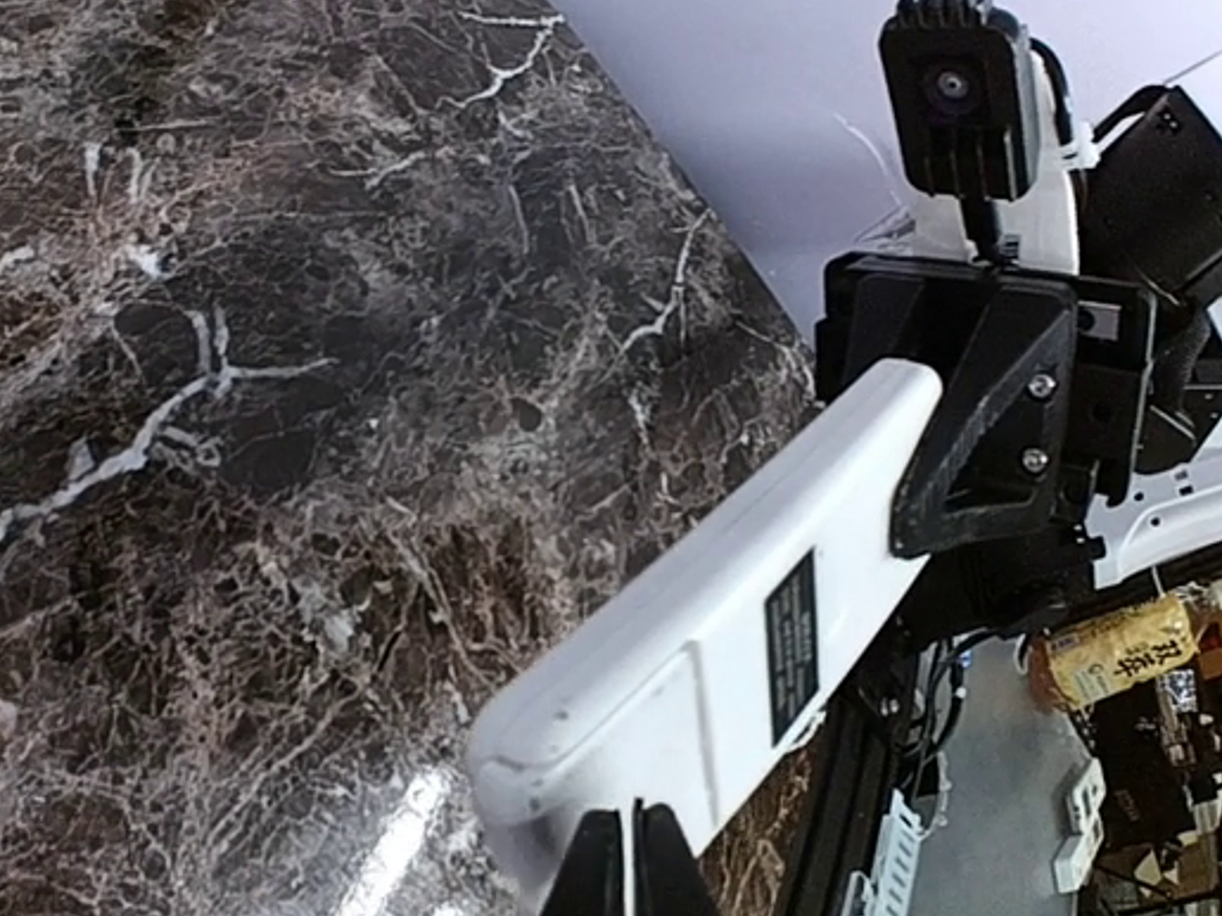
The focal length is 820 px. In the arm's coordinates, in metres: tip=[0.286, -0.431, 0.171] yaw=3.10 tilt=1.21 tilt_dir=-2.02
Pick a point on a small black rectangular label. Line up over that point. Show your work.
Small black rectangular label: pixel (791, 603)
Where the gripper would land: (214, 841)
Offset right in the image: about 0.034 m
Offset up in the image: about 0.040 m
Image right, in the arm's axes = (cos(yaw), sin(yaw)) = (cos(3.10), sin(3.10)) = (-0.999, 0.042)
Image up, in the arm's axes = (-sin(yaw), cos(yaw)) = (-0.042, -0.999)
Move = offset right * image right + offset up * image up = 0.034 * (-0.999, 0.042) + 0.040 * (-0.042, -0.999) = (-0.036, -0.039) m
New position = tip + move = (0.286, -0.431) + (-0.036, -0.039) = (0.250, -0.470) m
Length of the move = sqrt((-0.036)^2 + (-0.039)^2) = 0.053 m
Lined up to begin with (within 0.02 m)? 0.053 >= 0.02, so no
